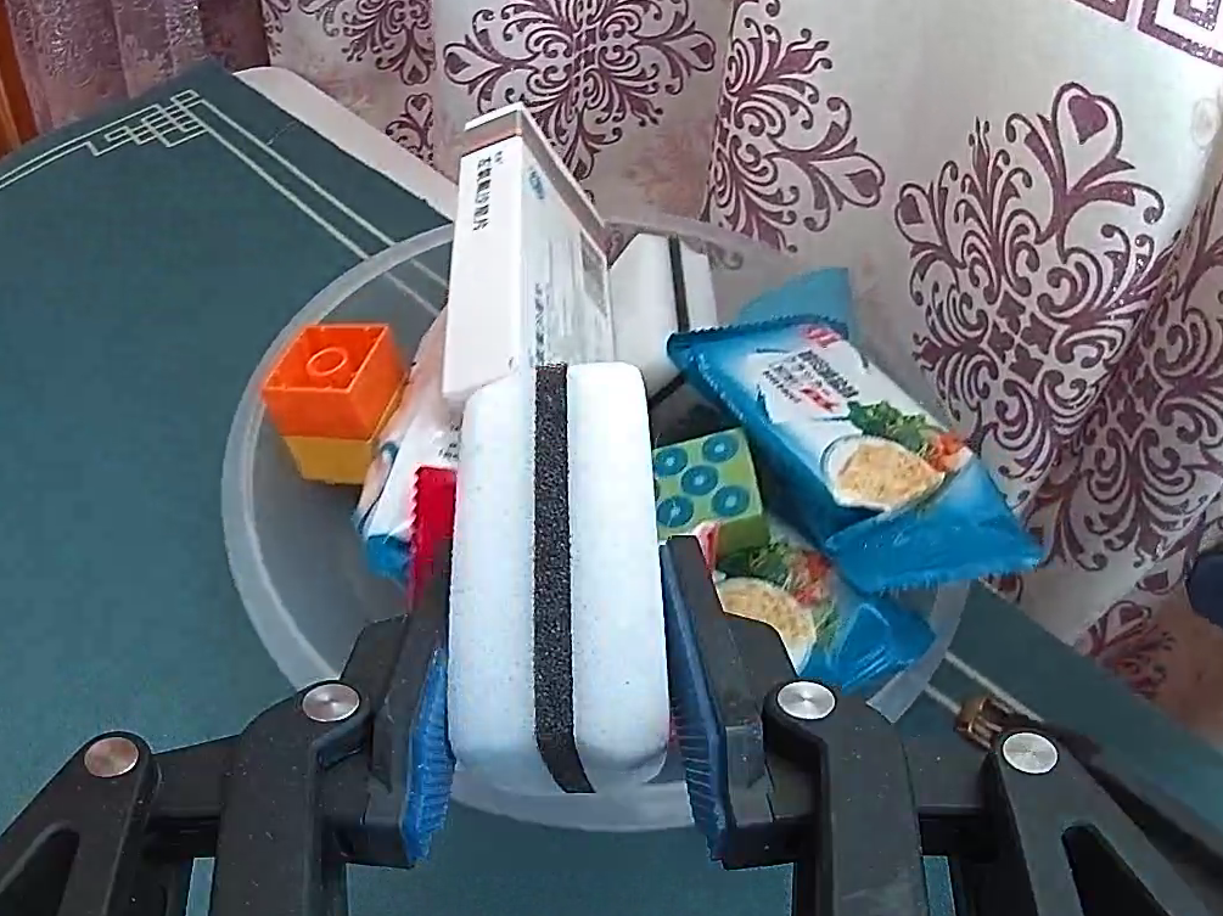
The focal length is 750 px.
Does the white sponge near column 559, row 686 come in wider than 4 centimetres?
no
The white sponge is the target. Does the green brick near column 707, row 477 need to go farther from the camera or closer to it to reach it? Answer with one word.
closer
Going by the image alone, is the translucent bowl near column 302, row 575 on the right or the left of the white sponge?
left
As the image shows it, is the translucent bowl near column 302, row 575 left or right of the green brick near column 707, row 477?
left
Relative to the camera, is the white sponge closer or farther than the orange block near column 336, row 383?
closer
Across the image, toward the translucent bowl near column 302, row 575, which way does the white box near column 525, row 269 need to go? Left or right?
left
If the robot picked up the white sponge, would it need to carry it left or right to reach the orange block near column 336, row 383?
left
